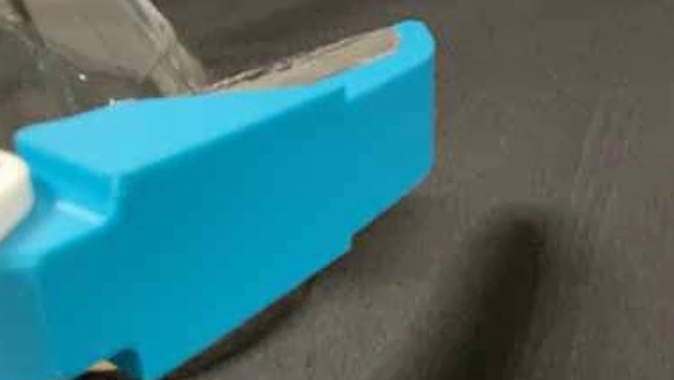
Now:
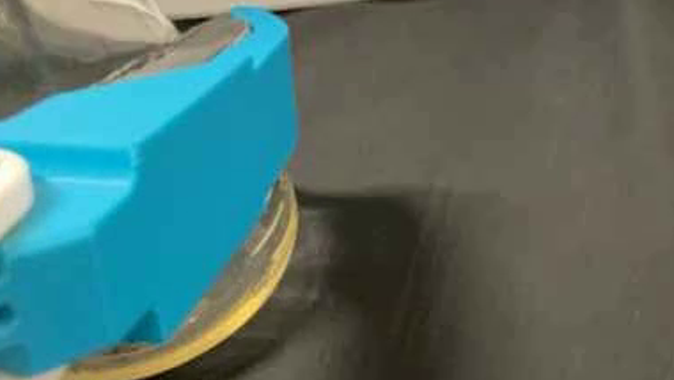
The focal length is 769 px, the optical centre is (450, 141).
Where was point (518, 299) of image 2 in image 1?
[671, 199]
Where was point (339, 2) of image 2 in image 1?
out of view
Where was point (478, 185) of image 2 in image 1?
[633, 101]
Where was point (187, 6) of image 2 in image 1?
out of view
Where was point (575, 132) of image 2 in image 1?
out of view
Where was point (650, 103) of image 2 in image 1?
out of view
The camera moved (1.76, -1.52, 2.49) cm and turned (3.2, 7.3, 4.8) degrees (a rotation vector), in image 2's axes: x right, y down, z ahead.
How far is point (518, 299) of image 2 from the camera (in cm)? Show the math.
In image 1: (671, 199)
Lens distortion: small
With the camera's turn undone = (671, 199) rotated by (-3.2, -7.3, -4.8) degrees = (575, 226)
Disparity in y = 226 - 299 = -73 px
Pixels from centre = 226 - 141 = 85 px
Depth = (focal length * move down - pixels from centre * move ahead) / disparity = (769 * (-1.52) - 85 * 2.49) / (-73) = (-1168.88 - 211.65) / (-73) = -1380.53 / (-73) = 18.9 cm
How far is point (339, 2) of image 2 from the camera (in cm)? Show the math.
In image 1: out of view, so can't triangulate
Depth by eye: about 33.2 cm
